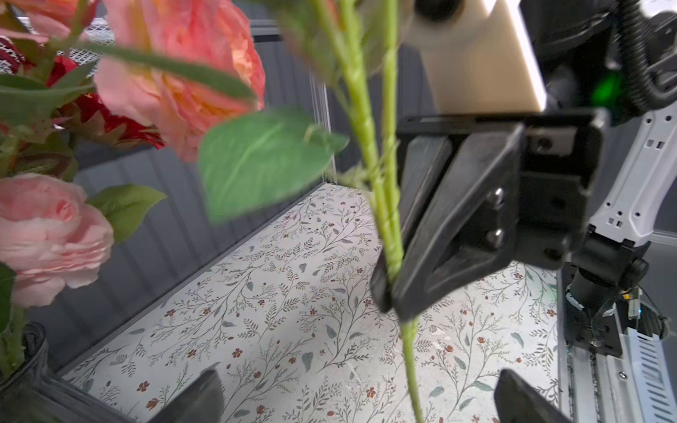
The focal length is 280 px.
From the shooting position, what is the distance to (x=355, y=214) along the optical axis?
0.817 meters

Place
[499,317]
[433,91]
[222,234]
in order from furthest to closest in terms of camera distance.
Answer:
[222,234] > [499,317] > [433,91]

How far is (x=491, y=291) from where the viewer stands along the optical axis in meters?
0.521

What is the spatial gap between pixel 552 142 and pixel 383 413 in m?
0.388

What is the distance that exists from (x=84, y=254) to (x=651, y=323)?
0.724 metres

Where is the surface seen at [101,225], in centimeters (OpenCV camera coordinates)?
(-15.7, 0.9, 19.8)

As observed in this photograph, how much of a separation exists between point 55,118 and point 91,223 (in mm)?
69

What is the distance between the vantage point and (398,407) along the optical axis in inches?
14.74

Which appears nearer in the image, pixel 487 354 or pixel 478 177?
pixel 478 177

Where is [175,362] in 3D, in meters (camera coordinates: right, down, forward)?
(-0.275, 0.241, 0.484)

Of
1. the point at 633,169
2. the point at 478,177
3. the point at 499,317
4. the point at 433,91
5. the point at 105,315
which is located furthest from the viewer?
the point at 105,315

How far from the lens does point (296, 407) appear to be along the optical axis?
1.298 ft

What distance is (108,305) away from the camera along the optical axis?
0.569 metres

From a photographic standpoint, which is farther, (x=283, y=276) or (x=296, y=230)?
(x=296, y=230)

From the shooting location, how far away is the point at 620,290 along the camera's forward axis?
411 mm

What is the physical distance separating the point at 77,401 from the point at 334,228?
55.2cm

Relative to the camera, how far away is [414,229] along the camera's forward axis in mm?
108

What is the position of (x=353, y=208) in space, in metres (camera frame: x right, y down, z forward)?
(0.050, -0.007, 0.848)

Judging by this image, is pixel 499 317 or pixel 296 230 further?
pixel 296 230

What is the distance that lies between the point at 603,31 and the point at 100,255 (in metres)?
0.323

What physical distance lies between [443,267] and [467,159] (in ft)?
0.141

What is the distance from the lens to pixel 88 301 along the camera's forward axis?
543 mm

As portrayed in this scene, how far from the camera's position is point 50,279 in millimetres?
176
